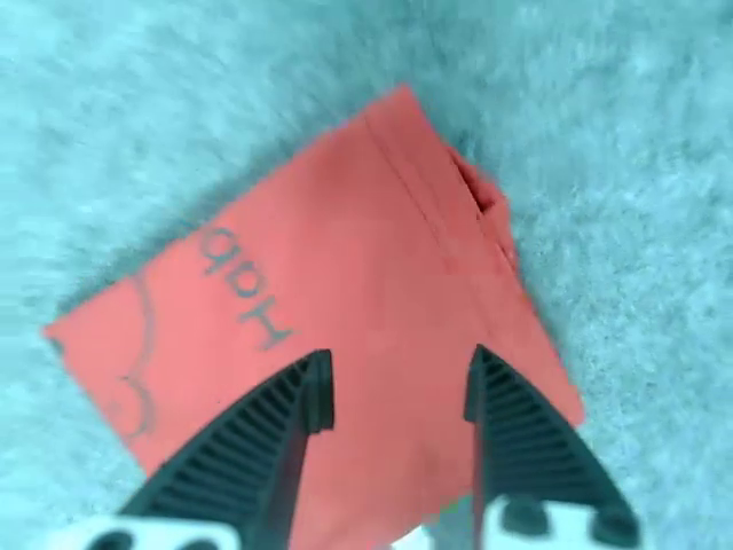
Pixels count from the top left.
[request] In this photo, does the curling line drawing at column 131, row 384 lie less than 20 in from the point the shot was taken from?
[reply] yep
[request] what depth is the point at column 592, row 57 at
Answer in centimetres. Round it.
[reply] 18 cm
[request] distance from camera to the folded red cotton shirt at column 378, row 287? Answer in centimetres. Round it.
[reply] 19 cm
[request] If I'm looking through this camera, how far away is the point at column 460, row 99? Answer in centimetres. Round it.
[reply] 18 cm
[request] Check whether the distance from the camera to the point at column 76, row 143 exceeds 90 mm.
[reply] yep
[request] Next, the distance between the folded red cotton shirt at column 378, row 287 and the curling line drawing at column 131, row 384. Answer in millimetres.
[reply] 101 mm
